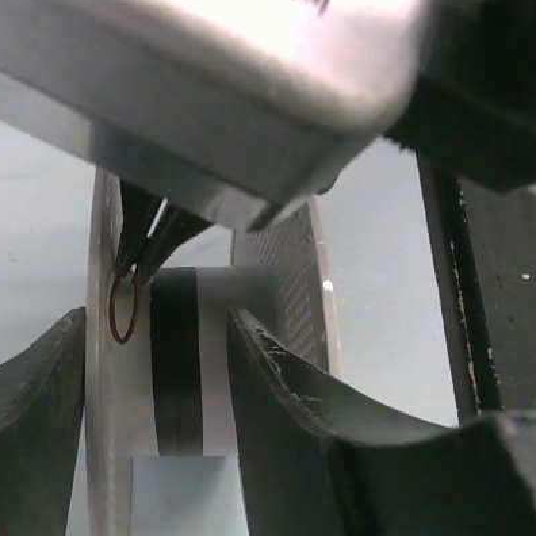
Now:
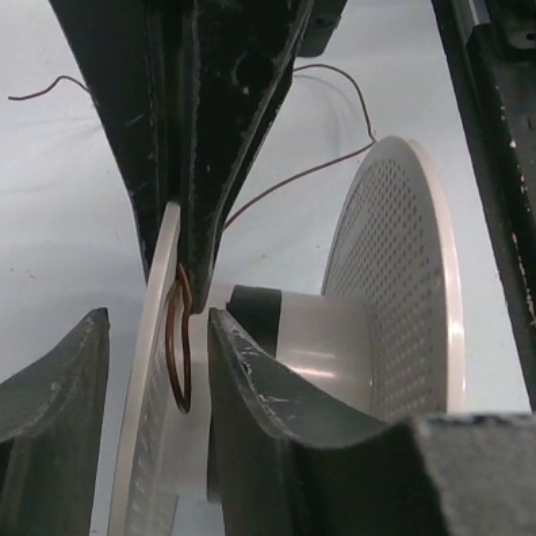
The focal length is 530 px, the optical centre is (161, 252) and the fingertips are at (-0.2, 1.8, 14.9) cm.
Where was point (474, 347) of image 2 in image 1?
[407, 334]
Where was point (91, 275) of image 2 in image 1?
[70, 260]
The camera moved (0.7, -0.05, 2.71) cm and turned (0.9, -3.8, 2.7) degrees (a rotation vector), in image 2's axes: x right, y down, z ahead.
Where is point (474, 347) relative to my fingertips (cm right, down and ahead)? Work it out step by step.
In image 1: (407, 334)
Lens distortion: too large to triangulate
Depth by eye ~ 29.0 cm
Right of the camera ~ 17.4 cm
Down from the camera ~ 5.3 cm
From the fingertips = (right, down, depth) - fingertips = (17.4, 5.3, 29.0) - (-0.2, 1.8, 14.9) = (17.6, 3.5, 14.1) cm
Between the fingers? no
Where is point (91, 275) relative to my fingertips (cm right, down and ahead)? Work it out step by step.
In image 1: (70, 260)
Lens distortion: small
Corrected for the turn = (70, 260) rotated by (-0.9, 3.8, -2.7) degrees = (106, 272)
Shift in x = 106 - 91 = 15 px
Pixels from centre = 106 - 161 = -55 px
Depth = (focal length * move right - pixels from centre * move ahead) / shift = (530 * 0.7 - (-55) * 2.71) / 15 = (371 - (-149.05)) / 15 = 520.05 / 15 = 34.7 cm
Right of the camera = (x - centre x) * depth / focal length = (91 - 161) * 34.7 / 530 = -4.6 cm
Down from the camera = (y - centre y) * depth / focal length = (275 - 252) * 34.7 / 530 = 1.5 cm
From the fingertips = (right, down, depth) - fingertips = (-4.6, 1.5, 34.7) - (-0.2, 1.8, 14.9) = (-4.4, -0.3, 19.8) cm
Between the fingers? no
